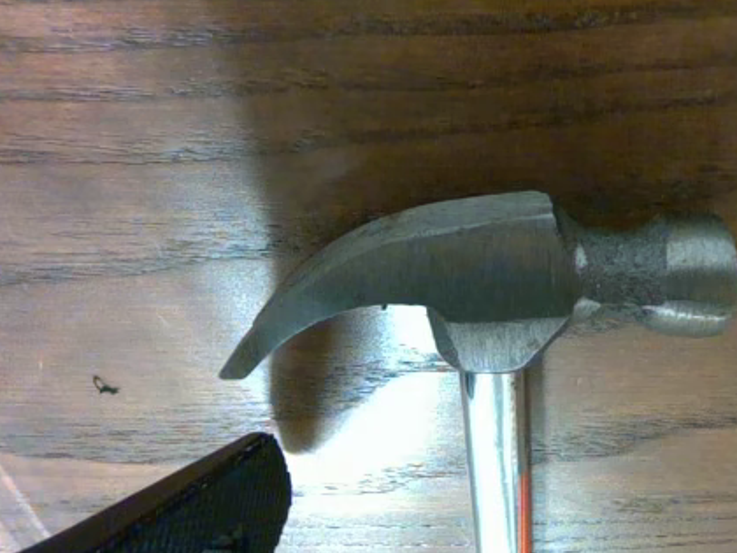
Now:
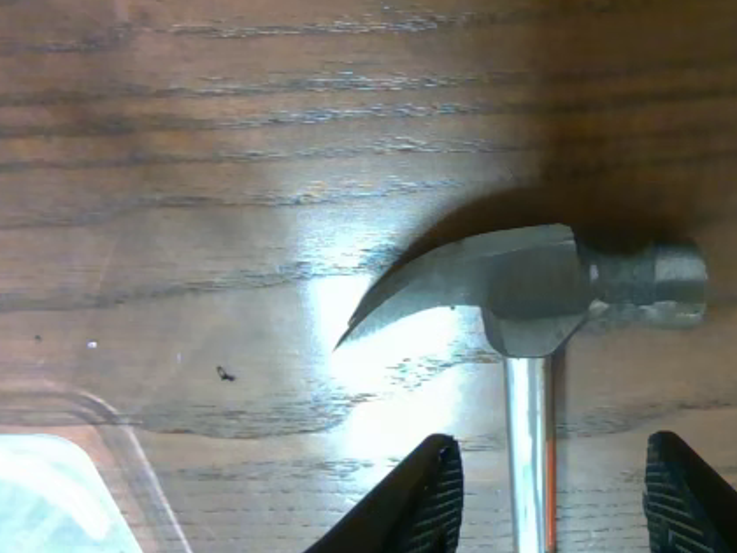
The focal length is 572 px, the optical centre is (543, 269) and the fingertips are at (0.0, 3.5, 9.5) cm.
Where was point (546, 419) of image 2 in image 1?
[518, 443]
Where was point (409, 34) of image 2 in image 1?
out of view
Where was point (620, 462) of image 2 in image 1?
[612, 489]
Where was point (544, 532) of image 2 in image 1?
out of view
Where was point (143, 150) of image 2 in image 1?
out of view
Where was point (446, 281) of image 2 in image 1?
[376, 272]
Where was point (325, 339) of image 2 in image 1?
[230, 341]
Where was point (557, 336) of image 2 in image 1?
[530, 345]
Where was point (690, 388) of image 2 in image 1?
[702, 403]
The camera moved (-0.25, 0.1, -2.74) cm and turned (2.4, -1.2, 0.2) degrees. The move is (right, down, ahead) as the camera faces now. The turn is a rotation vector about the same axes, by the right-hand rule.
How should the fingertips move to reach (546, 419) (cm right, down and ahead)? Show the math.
Same point in image 1: (518, 443)
Lens distortion: small
Without the rotation = (518, 443) rotated by (-2.4, 1.2, -0.2) degrees = (530, 469)
Parallax in y = 469 - 419 = 50 px
Pixels from centre = 469 - 269 = 200 px
Depth = (focal length * move down - pixels from centre * move ahead) / parallax = (572 * 0.1 - 200 * (-2.74)) / 50 = (57.2 - (-548)) / 50 = 605.2 / 50 = 12.1 cm
Right of the camera = (x - centre x) * depth / focal length = (546 - 543) * 12.1 / 572 = 0.1 cm
Down from the camera = (y - centre y) * depth / focal length = (419 - 269) * 12.1 / 572 = 3.2 cm
From the fingertips = (right, down, depth) - fingertips = (0.1, 3.2, 12.1) - (0.0, 3.5, 9.5) = (0.1, -0.3, 2.6) cm
Is that point where the fingertips would close? no
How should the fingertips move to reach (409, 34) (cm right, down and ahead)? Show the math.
Same point in image 1: out of view, so can't triangulate
Estimated depth: about 9.3 cm
Right of the camera = (x - centre x) * depth / focal length = (409 - 543) * 9.3 / 572 = -2.2 cm
Down from the camera = (y - centre y) * depth / focal length = (34 - 269) * 9.3 / 572 = -3.8 cm
From the fingertips = (right, down, depth) - fingertips = (-2.2, -3.8, 9.3) - (0.0, 3.5, 9.5) = (-2.2, -7.3, -0.2) cm
Is that point where the fingertips would close? no
